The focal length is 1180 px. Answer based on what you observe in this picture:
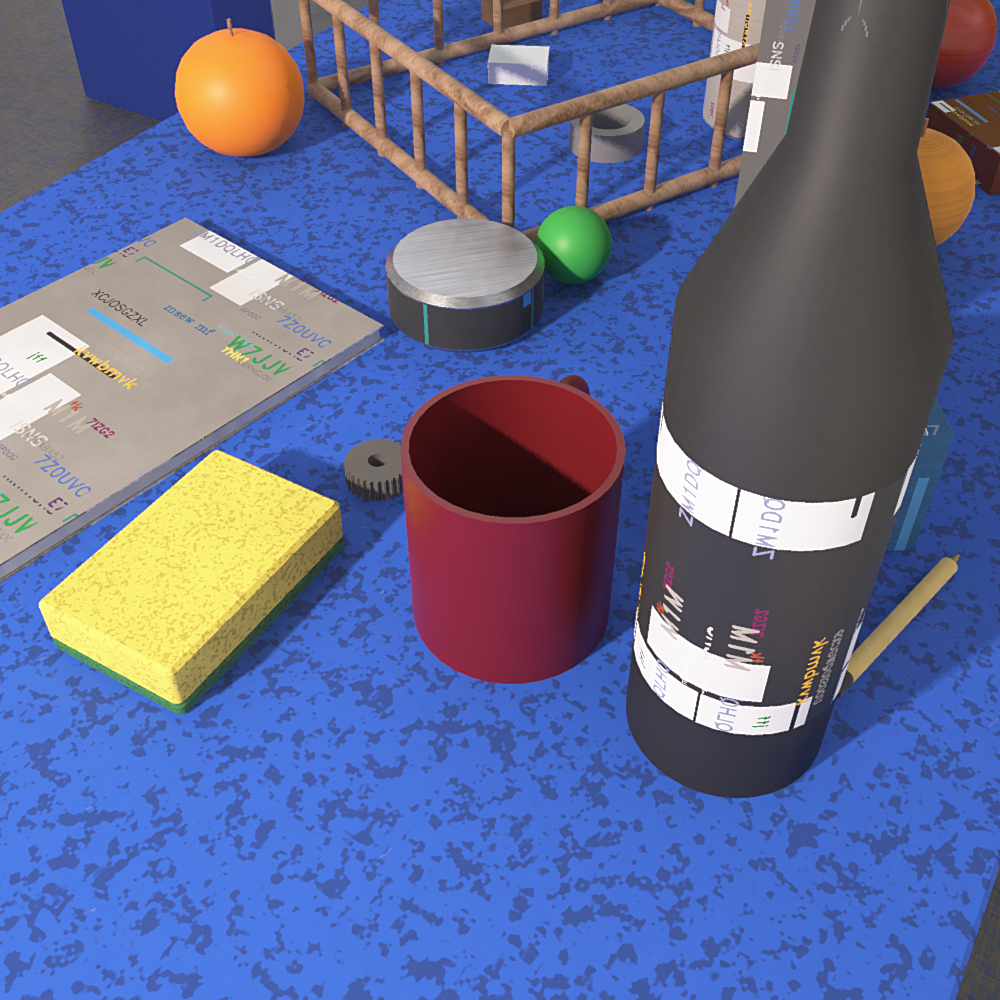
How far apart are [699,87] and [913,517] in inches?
18.32

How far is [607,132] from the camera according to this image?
29.97 inches

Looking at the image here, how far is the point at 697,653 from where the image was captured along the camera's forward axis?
382 mm

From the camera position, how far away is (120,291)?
64.7 cm

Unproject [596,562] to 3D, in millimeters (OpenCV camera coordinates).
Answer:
(36, 23, 438)

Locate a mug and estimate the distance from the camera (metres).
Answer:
[517, 567], 0.419 metres

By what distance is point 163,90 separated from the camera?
2.512 metres

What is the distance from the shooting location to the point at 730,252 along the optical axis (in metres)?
0.306

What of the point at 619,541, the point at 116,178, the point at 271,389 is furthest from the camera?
the point at 116,178

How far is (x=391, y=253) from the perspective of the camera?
631 mm

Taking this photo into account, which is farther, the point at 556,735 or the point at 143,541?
the point at 143,541

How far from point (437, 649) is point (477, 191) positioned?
1.228ft

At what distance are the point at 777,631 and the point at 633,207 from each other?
0.415 meters

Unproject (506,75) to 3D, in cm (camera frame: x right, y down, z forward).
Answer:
(0.5, -30.7, 85.1)

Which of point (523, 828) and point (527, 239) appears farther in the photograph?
point (527, 239)

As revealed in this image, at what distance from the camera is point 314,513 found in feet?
1.628

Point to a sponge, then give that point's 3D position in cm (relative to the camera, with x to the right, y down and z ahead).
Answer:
(194, 579), at (-12.2, 3.2, 46.9)

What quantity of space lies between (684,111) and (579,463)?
444mm

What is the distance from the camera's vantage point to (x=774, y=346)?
0.981 feet
